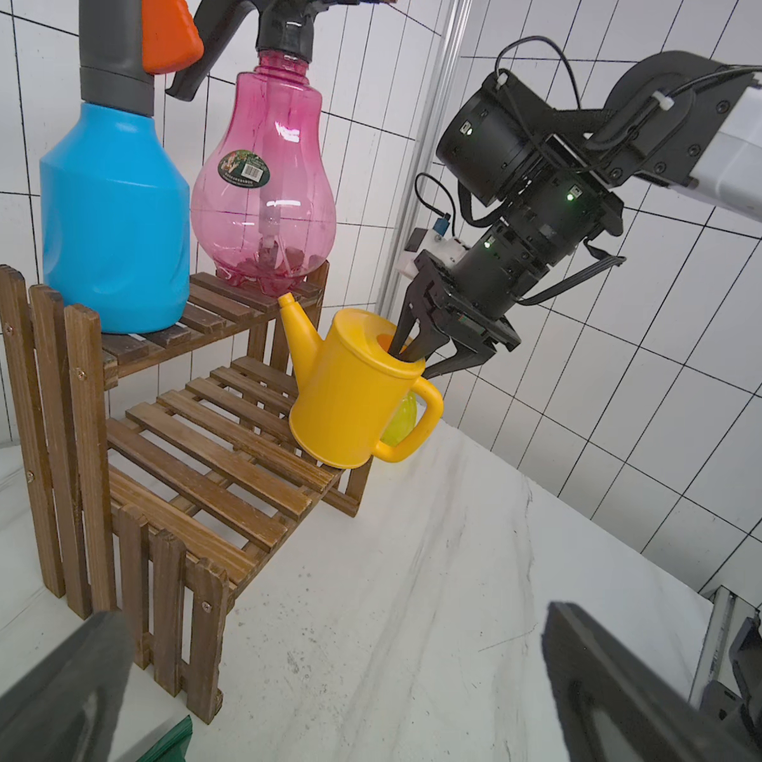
<question>A tool is carried from the blue sprayer located at x=114, y=231 straight over to the pink sprayer located at x=261, y=197. Does it head left or right in the picture? Return JSON.</question>
<answer>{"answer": "right"}</answer>
<question>If this photo were mirrored left to right, would the blue sprayer located at x=114, y=231 end up on the right half? Return JSON.</question>
<answer>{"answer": "yes"}</answer>
